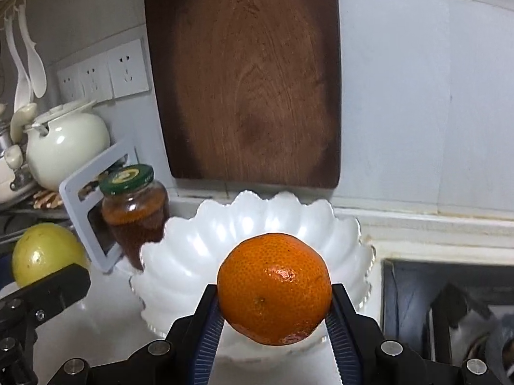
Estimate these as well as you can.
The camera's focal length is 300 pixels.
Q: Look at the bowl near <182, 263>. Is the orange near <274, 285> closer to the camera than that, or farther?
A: closer
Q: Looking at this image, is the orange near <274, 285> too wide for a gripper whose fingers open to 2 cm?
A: Yep.
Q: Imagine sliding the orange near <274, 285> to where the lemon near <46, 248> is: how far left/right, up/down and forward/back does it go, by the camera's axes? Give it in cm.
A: left 11.2; up 0.6; forward 1.6
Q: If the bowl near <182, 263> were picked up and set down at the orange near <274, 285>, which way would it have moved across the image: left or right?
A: right
